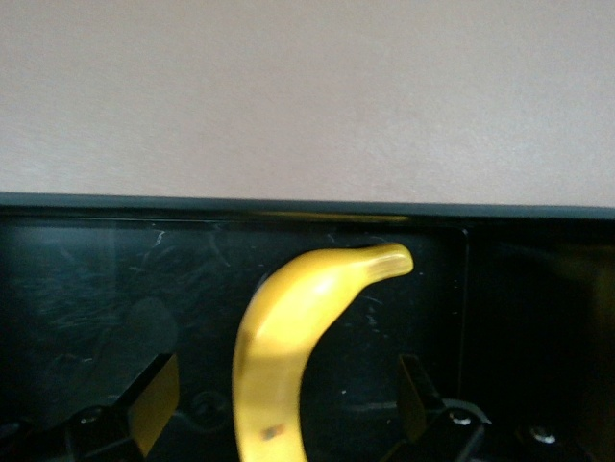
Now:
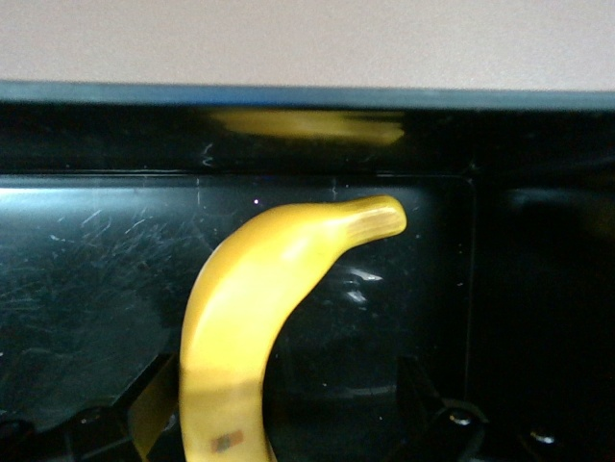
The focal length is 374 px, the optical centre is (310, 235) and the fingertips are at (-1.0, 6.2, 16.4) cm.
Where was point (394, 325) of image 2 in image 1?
[400, 344]
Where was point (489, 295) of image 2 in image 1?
[478, 323]
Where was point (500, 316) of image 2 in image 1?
[486, 340]
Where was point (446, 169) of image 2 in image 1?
[444, 223]
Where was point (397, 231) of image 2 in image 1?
[406, 272]
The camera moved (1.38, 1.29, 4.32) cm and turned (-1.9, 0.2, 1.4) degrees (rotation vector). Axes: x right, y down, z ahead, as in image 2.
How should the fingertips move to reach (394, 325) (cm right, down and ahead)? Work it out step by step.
Same point in image 1: (400, 344)
Lens distortion: small
Without the rotation = (400, 344) rotated by (1.9, -0.2, -1.4) degrees = (400, 328)
Disparity in x = 400 - 394 = 6 px, too small to triangulate
Estimated depth: about 17.5 cm
Right of the camera = (x - centre x) * depth / focal length = (394 - 310) * 17.5 / 374 = 3.9 cm
Down from the camera = (y - centre y) * depth / focal length = (325 - 235) * 17.5 / 374 = 4.2 cm
From the fingertips = (right, down, depth) - fingertips = (3.9, 4.2, 17.5) - (-1.0, 6.2, 16.4) = (4.9, -2.0, 1.1) cm
Would the fingertips close on that exact spot? no
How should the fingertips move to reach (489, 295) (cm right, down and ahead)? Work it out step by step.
Same point in image 1: (478, 323)
Lens distortion: small
Without the rotation = (478, 323) rotated by (1.9, -0.2, -1.4) degrees = (477, 306)
Disparity in x = 477 - 489 = -12 px
Pixels from centre = 477 - 310 = 167 px
Depth = (focal length * move right - pixels from centre * move ahead) / disparity = (374 * 1.38 - 167 * 4.32) / (-12) = (516.12 - 721.44) / (-12) = -205.32 / (-12) = 17.1 cm
Right of the camera = (x - centre x) * depth / focal length = (489 - 310) * 17.1 / 374 = 8.2 cm
Down from the camera = (y - centre y) * depth / focal length = (295 - 235) * 17.1 / 374 = 2.7 cm
From the fingertips = (right, down, depth) - fingertips = (8.2, 2.7, 17.1) - (-1.0, 6.2, 16.4) = (9.2, -3.5, 0.7) cm
Would the fingertips close on that exact spot? no
